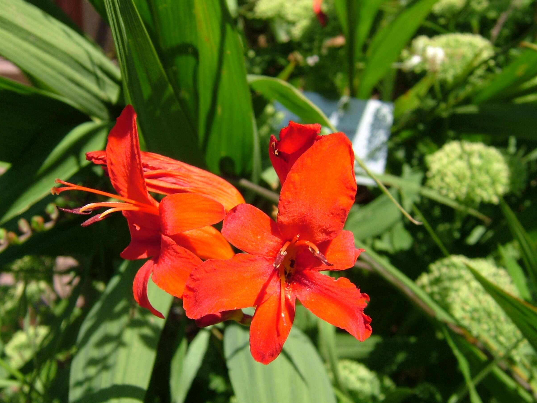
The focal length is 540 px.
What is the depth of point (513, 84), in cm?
30.5
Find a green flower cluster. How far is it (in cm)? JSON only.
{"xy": [473, 297], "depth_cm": 24.3}
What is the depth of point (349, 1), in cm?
27.5
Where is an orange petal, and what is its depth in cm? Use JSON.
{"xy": [318, 191], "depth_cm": 14.8}
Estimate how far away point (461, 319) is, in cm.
24.5
